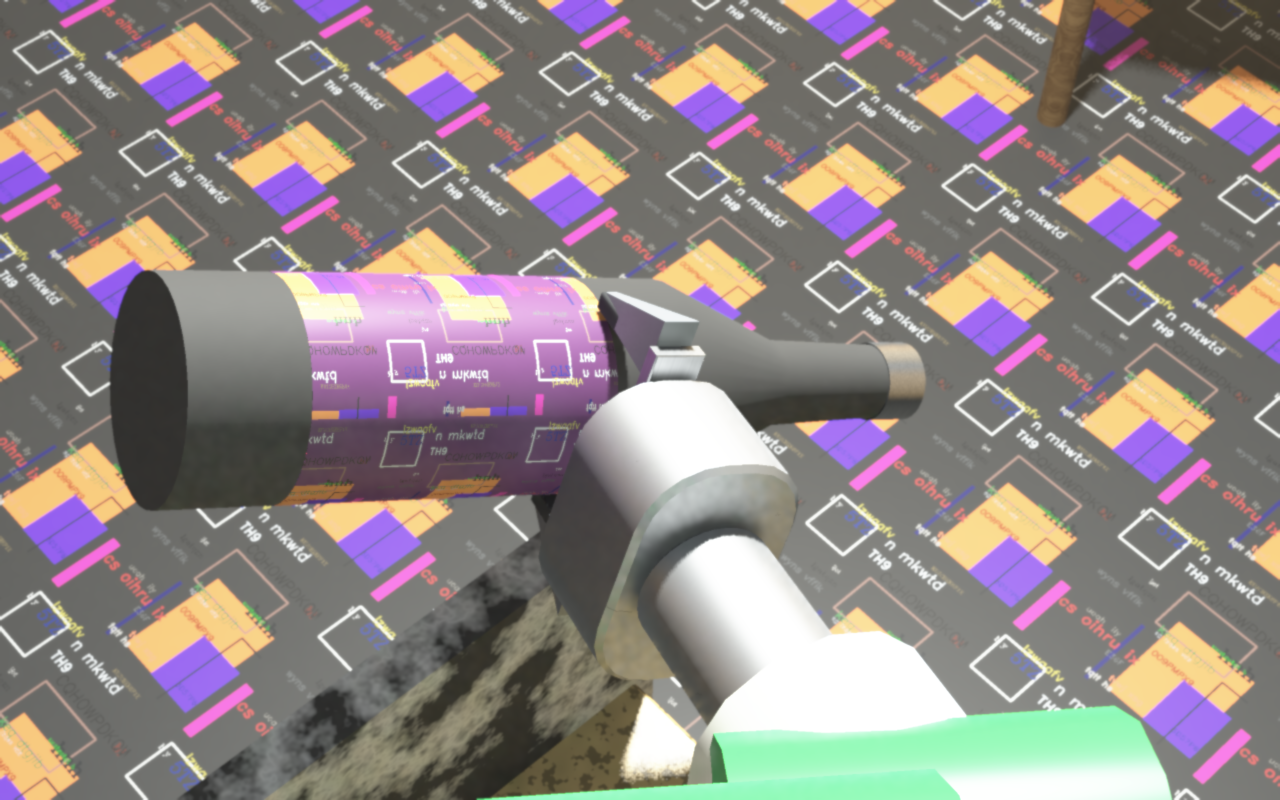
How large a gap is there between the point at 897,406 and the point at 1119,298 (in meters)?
1.124

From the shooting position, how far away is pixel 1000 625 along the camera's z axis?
1.674m

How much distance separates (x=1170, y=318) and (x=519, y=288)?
1260 millimetres

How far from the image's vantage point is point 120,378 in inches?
27.13

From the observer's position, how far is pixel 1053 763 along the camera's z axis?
1.807ft

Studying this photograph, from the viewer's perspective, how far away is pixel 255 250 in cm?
189.9

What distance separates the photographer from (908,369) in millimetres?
808

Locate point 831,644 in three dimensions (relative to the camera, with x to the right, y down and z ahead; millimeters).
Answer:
(54, 69, 597)

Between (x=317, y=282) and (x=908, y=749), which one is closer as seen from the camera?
(x=908, y=749)

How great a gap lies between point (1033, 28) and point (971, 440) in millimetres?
515

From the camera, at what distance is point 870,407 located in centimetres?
80.3

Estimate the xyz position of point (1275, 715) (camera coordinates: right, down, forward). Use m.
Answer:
(0.489, 0.243, 1.629)

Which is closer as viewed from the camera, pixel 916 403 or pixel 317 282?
pixel 317 282

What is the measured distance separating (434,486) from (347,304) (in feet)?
0.226

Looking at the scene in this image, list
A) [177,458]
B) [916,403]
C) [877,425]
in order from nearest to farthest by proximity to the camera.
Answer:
[177,458] < [916,403] < [877,425]

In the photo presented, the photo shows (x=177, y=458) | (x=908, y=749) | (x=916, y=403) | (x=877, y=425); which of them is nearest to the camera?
(x=908, y=749)

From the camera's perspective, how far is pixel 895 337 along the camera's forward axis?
1849mm

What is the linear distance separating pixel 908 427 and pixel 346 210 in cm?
55.0

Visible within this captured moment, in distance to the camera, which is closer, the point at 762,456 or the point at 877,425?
the point at 762,456

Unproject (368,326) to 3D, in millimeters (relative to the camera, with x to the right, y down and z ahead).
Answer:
(-86, -23, 671)

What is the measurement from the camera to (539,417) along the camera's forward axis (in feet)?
2.292

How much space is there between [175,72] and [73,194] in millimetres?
175

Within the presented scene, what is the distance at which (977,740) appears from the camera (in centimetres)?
56.0
